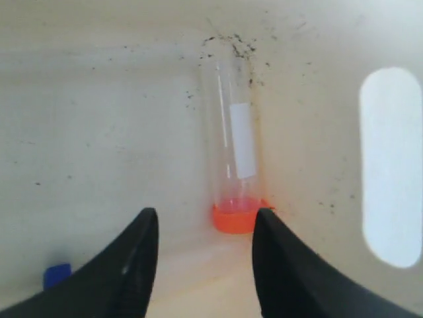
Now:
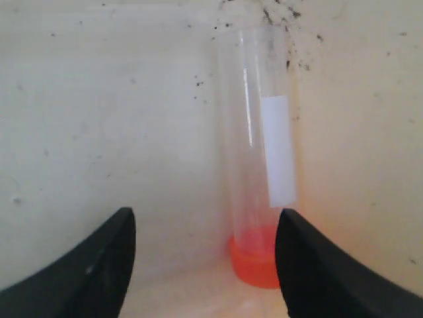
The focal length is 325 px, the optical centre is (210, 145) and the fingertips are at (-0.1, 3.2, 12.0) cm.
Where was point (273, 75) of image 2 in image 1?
[241, 89]
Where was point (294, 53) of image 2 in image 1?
[254, 74]
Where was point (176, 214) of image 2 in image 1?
[175, 189]
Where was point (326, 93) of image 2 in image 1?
[274, 100]
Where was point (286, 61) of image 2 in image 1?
[249, 80]
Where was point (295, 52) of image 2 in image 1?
[254, 73]
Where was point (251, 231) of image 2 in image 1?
[226, 198]
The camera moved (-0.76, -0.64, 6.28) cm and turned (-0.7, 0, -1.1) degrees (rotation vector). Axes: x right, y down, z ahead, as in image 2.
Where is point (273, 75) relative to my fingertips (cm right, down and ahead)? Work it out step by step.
Same point in image 1: (241, 89)
Lens distortion: small
Corrected for the turn = (241, 89) rotated by (0.7, 0, 1.1) degrees = (242, 86)
Shift in x = 242 − 273 = -31 px
Pixels from centre = 242 − 210 = 32 px
Depth = (focal length × move right − pixels from centre × move ahead) ÷ shift = (325 × (-0.76) − 32 × 6.28) ÷ (-31) = (-247 − 200.96) ÷ (-31) = -447.96 ÷ (-31) = 14.5 cm
Right of the camera = (x − centre x) × depth ÷ focal length = (273 − 210) × 14.5 ÷ 325 = 2.8 cm
Down from the camera = (y − centre y) × depth ÷ focal length = (75 − 145) × 14.5 ÷ 325 = -3.1 cm
From the fingertips = (right, down, depth) − fingertips = (2.8, -3.1, 14.5) − (-0.1, 3.2, 12.0) = (2.9, -6.3, 2.5) cm
Between the fingers? no
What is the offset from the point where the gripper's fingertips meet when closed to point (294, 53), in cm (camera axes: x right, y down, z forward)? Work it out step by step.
Same point in image 1: (254, 74)
Lens distortion: small
Corrected for the turn = (254, 74) rotated by (0.7, 0, 1.1) degrees = (256, 71)
Shift in x = 256 − 294 = -38 px
Pixels from centre = 256 − 210 = 46 px
Depth = (focal length × move right − pixels from centre × move ahead) ÷ shift = (325 × (-0.76) − 46 × 6.28) ÷ (-38) = (-247 − 288.88) ÷ (-38) = -535.88 ÷ (-38) = 14.1 cm
Right of the camera = (x − centre x) × depth ÷ focal length = (294 − 210) × 14.1 ÷ 325 = 3.6 cm
Down from the camera = (y − centre y) × depth ÷ focal length = (53 − 145) × 14.1 ÷ 325 = -4.0 cm
From the fingertips = (right, down, depth) − fingertips = (3.6, -4.0, 14.1) − (-0.1, 3.2, 12.0) = (3.7, -7.2, 2.1) cm
Between the fingers? no
